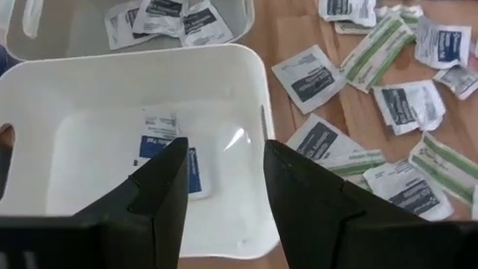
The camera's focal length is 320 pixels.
If you stood where the camera is, facing the same way, which way, right or left, would you turn your head to look straight at the green strip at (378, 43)?
Right.
To push the green strip toward the gripper, which side of it should your hand go on, right or left, as seen from the camera?
Right.
If this photo were printed on thin paper and viewed from the back against a light, which side would the white bin at (71, 101) be on, right or left?
Right.
